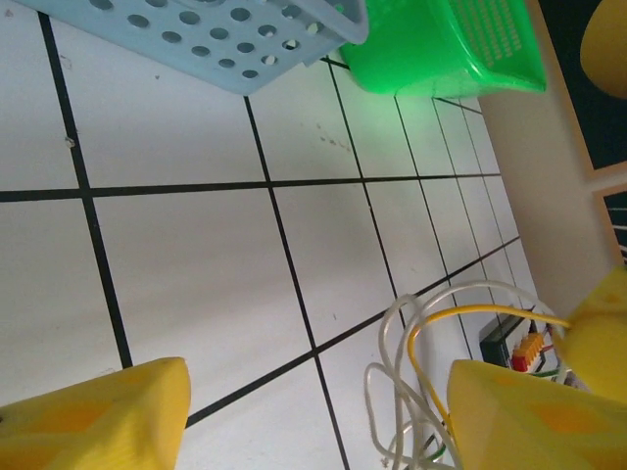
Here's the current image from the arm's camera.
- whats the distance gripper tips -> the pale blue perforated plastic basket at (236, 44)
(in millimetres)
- 154 mm
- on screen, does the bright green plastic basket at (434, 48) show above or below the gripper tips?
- above
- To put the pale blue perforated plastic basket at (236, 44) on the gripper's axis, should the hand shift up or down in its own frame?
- up
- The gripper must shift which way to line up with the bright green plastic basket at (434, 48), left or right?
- right
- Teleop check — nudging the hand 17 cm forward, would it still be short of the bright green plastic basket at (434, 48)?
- yep
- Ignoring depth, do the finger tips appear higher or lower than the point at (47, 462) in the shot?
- higher
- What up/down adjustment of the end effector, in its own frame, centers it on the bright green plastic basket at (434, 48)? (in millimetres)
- 71 mm up
